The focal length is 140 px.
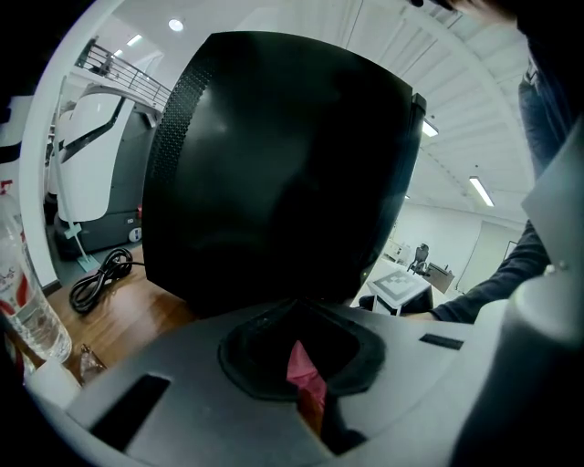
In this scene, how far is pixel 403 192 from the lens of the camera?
0.17 metres
